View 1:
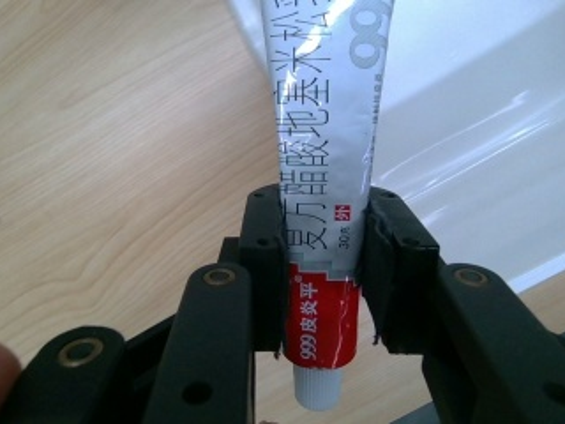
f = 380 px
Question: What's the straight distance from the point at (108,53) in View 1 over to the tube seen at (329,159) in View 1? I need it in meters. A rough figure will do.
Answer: 0.23

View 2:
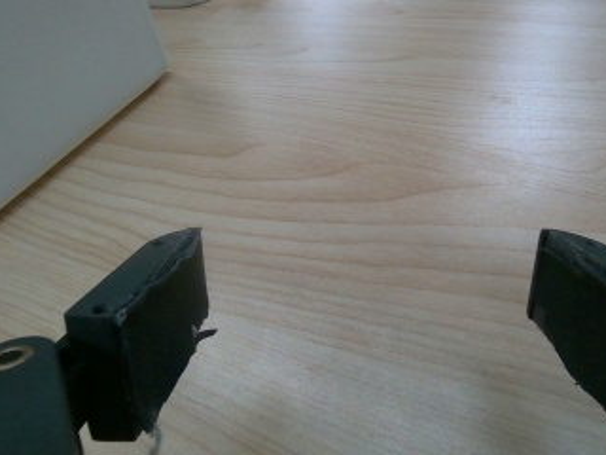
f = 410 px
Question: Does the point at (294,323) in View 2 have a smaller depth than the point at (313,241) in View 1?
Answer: No

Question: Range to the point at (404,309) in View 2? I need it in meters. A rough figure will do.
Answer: 0.13

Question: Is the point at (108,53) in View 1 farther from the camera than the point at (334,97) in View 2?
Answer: Yes

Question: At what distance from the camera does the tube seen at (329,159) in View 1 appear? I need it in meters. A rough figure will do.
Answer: 0.09

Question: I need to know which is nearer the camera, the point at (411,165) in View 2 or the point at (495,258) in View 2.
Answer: point at (495,258) in View 2

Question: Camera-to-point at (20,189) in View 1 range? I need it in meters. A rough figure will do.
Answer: 0.28

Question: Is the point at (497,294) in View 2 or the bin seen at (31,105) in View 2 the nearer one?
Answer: point at (497,294) in View 2

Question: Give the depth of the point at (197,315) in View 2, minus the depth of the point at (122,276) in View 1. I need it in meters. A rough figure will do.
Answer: -0.20

